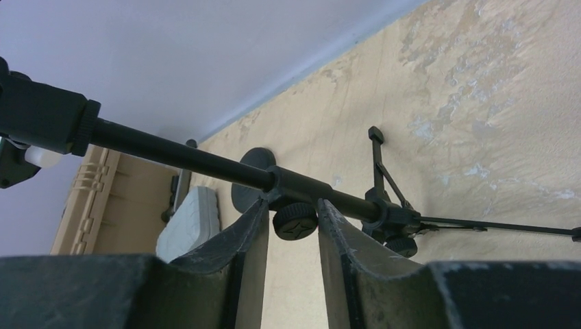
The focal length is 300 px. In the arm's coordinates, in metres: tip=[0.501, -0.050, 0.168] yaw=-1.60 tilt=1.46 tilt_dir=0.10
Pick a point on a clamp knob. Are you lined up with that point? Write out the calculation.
Clamp knob: pixel (294, 221)
Where the gripper would land if lowered straight down: (292, 221)
Error right in the picture ≈ 0.009 m
Error up in the picture ≈ -0.004 m
Picture right, in the arm's axes = (cos(yaw), sin(yaw)) = (cos(-1.60), sin(-1.60)) = (-0.029, -1.000)
Picture up, in the arm's axes = (-sin(yaw), cos(yaw)) = (1.000, -0.029)
Move = error right * picture right + error up * picture up = 0.009 * (-0.029, -1.000) + (-0.004) * (1.000, -0.029) = (-0.004, -0.009) m
Goal = tip + move = (0.501, -0.050) + (-0.004, -0.009) = (0.497, -0.059) m
Length of the move = sqrt((-0.004)^2 + (-0.009)^2) = 0.010 m
Lined up (within 0.02 m)? 0.010 < 0.02, so yes
